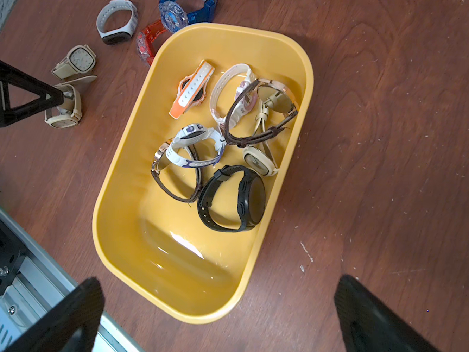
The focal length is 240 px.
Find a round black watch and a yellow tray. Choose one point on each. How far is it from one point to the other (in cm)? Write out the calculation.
Round black watch: at (251, 187), depth ≈ 22.2 cm
Yellow tray: at (186, 264), depth ≈ 25.9 cm
Gap in the image plane ≈ 10.7 cm
Depth gap = 25.9 − 22.2 = 3.7 cm
Distance = √(gap in the image plane² + depth gap²) = √(10.7² + 3.7²) = 11.3 cm
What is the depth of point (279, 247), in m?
0.239
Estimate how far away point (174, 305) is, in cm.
19.7
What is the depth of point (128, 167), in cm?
26.0
